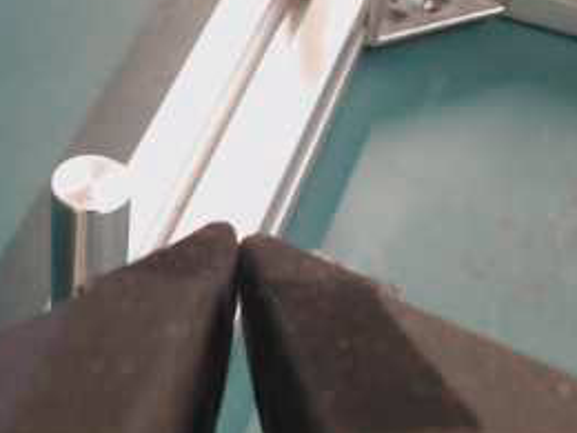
Could you estimate how far the surface at (274, 209) is from the camera? (Unit: millimetres) Just the number. 296
Compared with the surface at (400, 369), is the surface at (38, 14) closer to the camera? Yes or no? No.
depth of the surface at (229, 427)
(Unit: millimetres) Just the number. 278
Can you tell how far the surface at (21, 200) is from the camera? (Unit: millimetres) Just the number. 314
